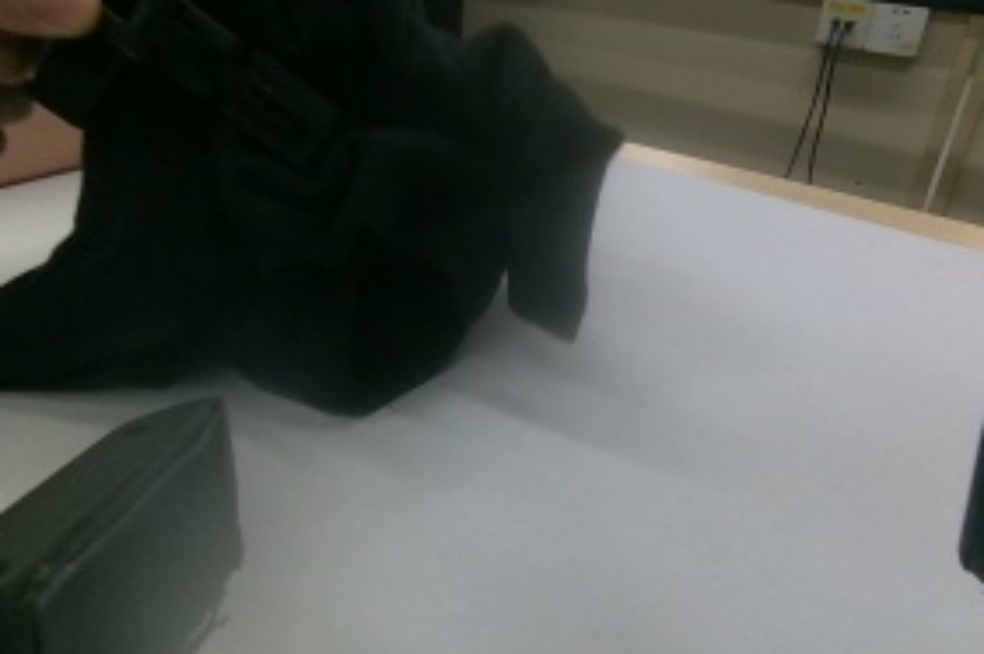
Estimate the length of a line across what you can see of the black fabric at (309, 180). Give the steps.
True span ≈ 16.0 cm
Opposite edges: (87, 167), (597, 197)
Span in the image = √((597 − 87)² + (197 − 167)²) = 511 px
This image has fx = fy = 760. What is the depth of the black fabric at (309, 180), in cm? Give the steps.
Distance = focal length × true span / span in the image = 760 × 16.0 / 511 = 23.8 cm
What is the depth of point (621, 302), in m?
0.325
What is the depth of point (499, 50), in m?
0.240
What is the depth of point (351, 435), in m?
0.240
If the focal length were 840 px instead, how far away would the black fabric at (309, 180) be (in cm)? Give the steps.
Distance = focal length × true span / span in the image = 840 × 16.0 / 511 = 26.3 cm
